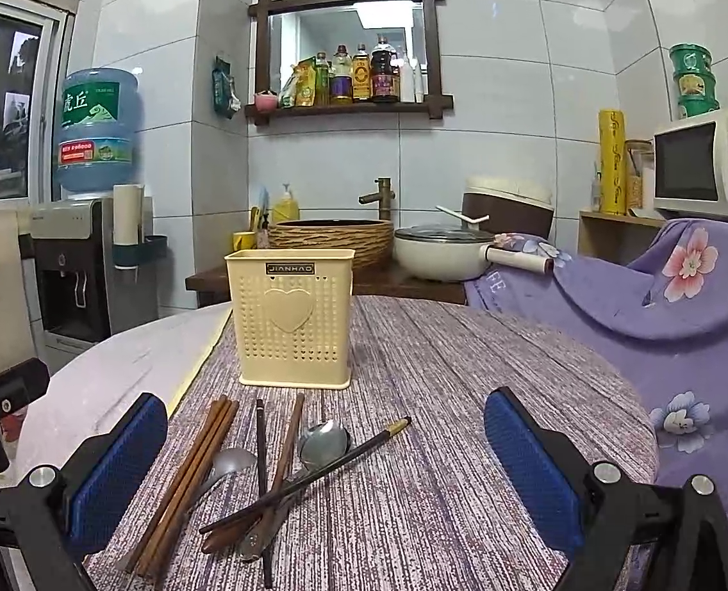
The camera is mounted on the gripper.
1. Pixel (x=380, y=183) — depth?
It's about 130.6cm away.
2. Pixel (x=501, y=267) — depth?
It's about 96.7cm away.
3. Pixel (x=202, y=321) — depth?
It's about 66.9cm away.
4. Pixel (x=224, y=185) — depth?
It's about 127.9cm away.
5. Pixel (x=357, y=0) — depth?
It's about 119.8cm away.
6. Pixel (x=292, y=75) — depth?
It's about 128.4cm away.
